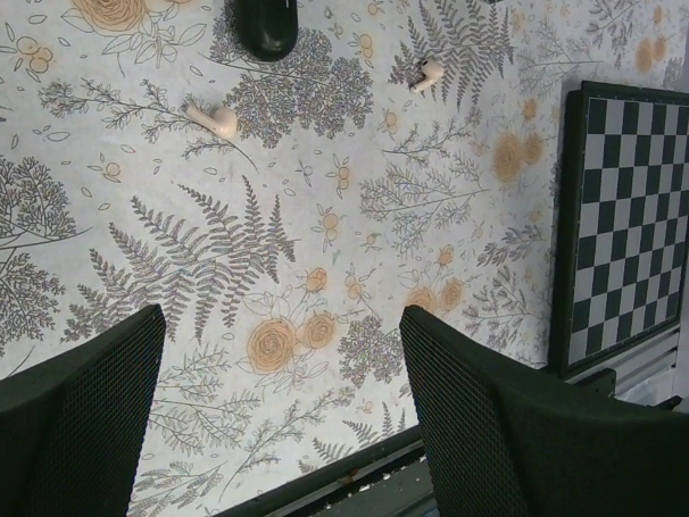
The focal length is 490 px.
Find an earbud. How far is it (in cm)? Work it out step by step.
Position in the image: (432, 68)
Edges: (411, 90), (439, 62)
Size in the image = √((439 - 411)² + (90 - 62)²) = 40 px
Physical size ≈ 3.0 cm
Distance from the camera = focal length · physical size / size in the image = 490 · 3.0 / 40 = 36.8 cm
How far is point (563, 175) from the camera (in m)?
0.51
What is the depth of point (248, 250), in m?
0.33
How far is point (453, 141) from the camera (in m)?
0.42
